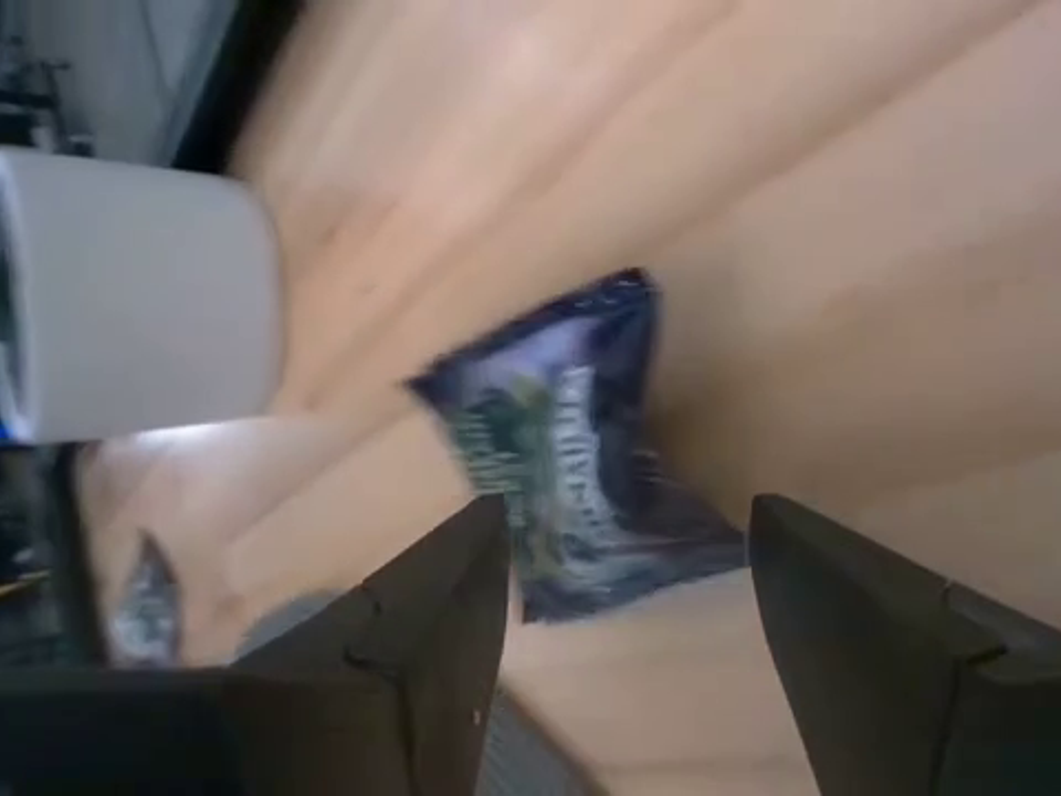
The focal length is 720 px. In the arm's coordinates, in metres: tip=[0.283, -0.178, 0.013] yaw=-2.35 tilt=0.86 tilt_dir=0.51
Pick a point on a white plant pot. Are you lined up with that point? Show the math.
White plant pot: at (144, 352)
Spot straight below the gripper: (677, 512)
Offset right in the image ≈ -0.184 m
Offset up in the image ≈ 0.017 m
Image right, in the arm's axes = (cos(yaw), sin(yaw)) = (cos(-2.35), sin(-2.35)) = (-0.703, -0.711)
Image up, in the arm's axes = (-sin(yaw), cos(yaw)) = (0.711, -0.703)
Move = offset right · image right + offset up · image up = -0.184 · (-0.703, -0.711) + 0.017 · (0.711, -0.703) = (0.141, 0.119) m
Goal = tip + move = (0.283, -0.178) + (0.141, 0.119) = (0.424, -0.059) m
Distance to move = √(0.141² + 0.119²) = 0.185 m
Lined up (within 0.02 m)? 0.185 ≥ 0.02, so no
